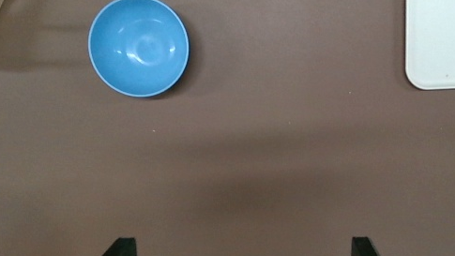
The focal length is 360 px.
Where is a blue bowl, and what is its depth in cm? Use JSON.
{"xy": [139, 46], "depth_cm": 52.3}
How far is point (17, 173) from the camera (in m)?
0.554
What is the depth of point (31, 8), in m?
0.524
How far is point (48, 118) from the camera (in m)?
0.544
